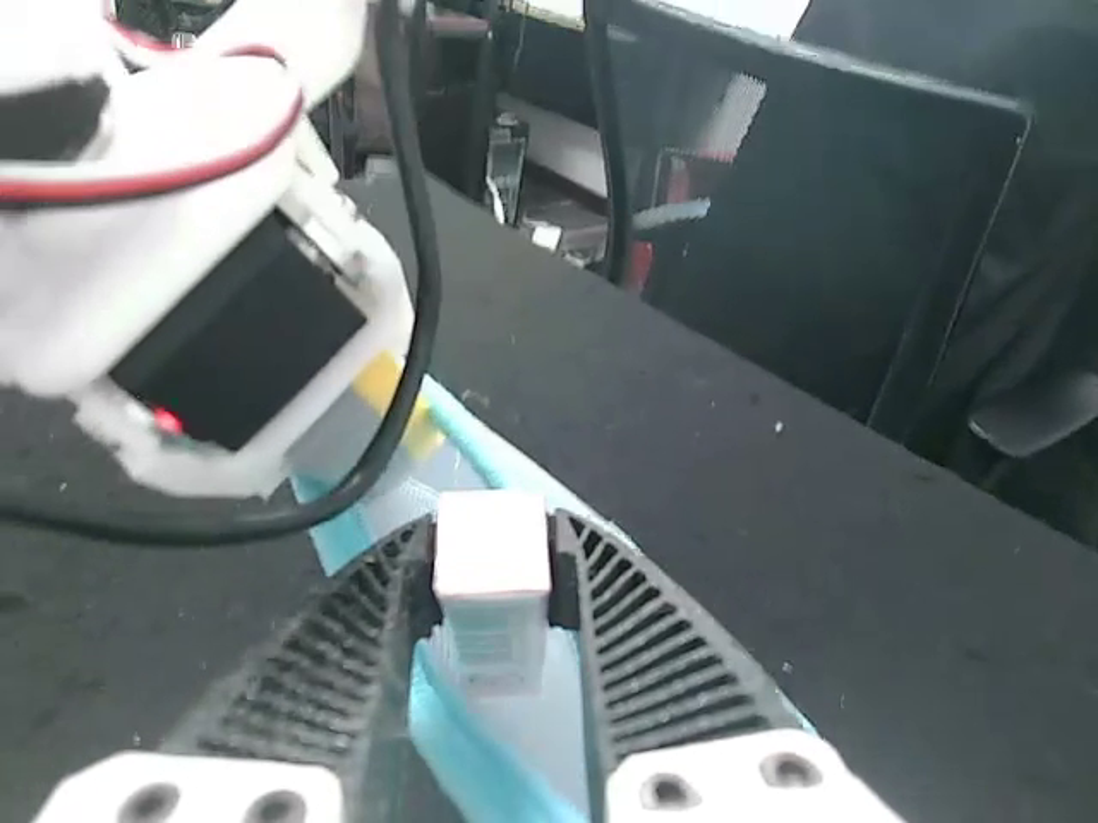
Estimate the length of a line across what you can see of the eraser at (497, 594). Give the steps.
Physical size ≈ 1.7 cm
Opposite edges: (434, 594), (549, 594)
Size in the image = 549 - 434 = 115 px
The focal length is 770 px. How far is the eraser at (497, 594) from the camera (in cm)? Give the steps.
Distance = focal length · physical size / size in the image = 770 · 1.7 / 115 = 11.4 cm
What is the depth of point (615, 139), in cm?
79.3
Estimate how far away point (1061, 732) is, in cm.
30.8
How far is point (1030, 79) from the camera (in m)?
0.587
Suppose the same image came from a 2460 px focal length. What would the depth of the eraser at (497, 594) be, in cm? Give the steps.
Distance = focal length · physical size / size in the image = 2460 · 1.7 / 115 = 36.4 cm
